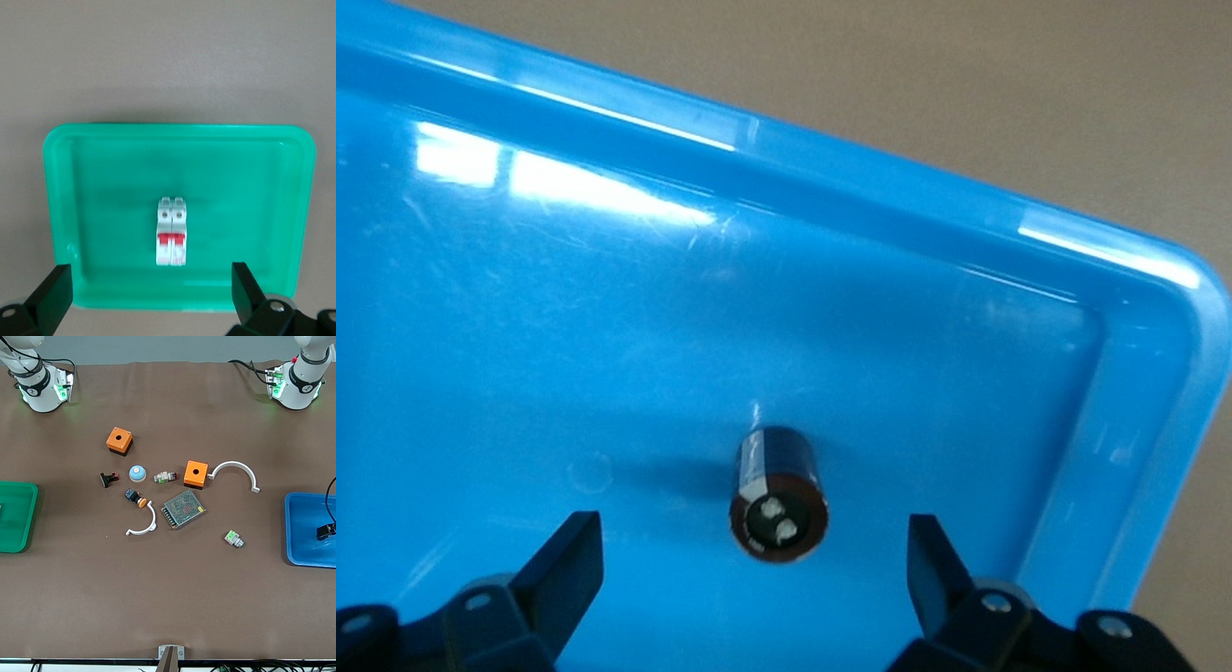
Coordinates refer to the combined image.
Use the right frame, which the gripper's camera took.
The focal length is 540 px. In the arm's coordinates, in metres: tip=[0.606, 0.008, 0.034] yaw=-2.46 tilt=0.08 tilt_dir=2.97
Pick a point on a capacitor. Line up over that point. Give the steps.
Capacitor: at (781, 492)
Going straight down, the gripper lands at: (754, 546)
Offset right in the image ~ 0.009 m
Offset up in the image ~ 0.017 m
Image right, in the arm's axes = (cos(yaw), sin(yaw)) = (cos(-2.46), sin(-2.46)) = (-0.777, -0.630)
Image up, in the arm's axes = (-sin(yaw), cos(yaw)) = (0.630, -0.777)
Move = offset right * image right + offset up * image up = 0.009 * (-0.777, -0.630) + 0.017 * (0.630, -0.777) = (0.004, -0.019) m
New position = tip + move = (0.606, 0.008) + (0.004, -0.019) = (0.610, -0.011) m
Distance to move = sqrt(0.004**2 + (-0.019)**2) = 0.019 m
Lined up before moving (within 0.02 m)? 0.019 < 0.02, so yes
